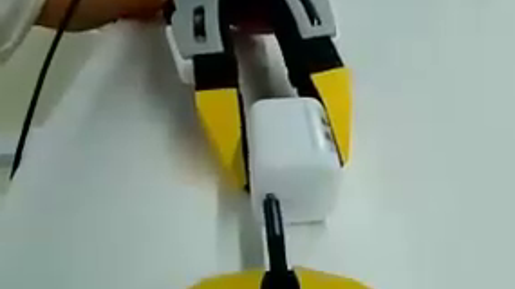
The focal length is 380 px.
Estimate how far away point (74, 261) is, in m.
0.132
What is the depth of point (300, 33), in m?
0.206
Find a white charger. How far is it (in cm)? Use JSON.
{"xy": [297, 165], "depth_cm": 14.6}
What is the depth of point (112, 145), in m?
0.196
